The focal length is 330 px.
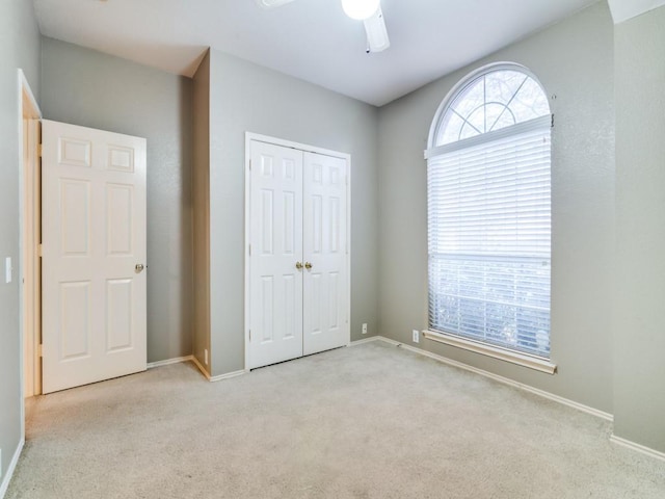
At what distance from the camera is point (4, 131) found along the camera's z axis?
1.61 metres

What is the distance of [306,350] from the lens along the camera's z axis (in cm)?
339

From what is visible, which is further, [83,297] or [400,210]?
[400,210]

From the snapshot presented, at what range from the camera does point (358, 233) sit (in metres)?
3.87

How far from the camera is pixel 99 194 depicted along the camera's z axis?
2736mm

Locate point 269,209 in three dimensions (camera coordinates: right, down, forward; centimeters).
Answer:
(-61, -39, 313)

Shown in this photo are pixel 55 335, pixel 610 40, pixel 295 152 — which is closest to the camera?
pixel 610 40

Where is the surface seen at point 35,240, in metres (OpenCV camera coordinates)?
(-2.28, -0.07, 2.51)

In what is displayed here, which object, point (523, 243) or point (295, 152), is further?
point (295, 152)

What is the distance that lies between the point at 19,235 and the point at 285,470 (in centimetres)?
198

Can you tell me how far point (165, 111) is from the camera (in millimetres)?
3156

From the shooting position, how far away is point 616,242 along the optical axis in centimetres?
194

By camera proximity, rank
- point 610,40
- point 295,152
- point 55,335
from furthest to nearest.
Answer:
point 295,152, point 55,335, point 610,40

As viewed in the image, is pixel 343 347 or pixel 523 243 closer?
pixel 523 243

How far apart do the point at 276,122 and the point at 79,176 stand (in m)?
1.73

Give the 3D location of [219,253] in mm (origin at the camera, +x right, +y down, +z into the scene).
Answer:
(-991, 32, 2861)

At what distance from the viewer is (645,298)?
6.02 feet

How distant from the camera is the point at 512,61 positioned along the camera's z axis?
106 inches

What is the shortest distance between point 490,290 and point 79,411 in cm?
332

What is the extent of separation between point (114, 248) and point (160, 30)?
180 cm

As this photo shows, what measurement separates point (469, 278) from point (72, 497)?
10.0 ft

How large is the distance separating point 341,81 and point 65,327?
3.33 m

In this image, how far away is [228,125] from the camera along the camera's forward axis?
2.89 meters
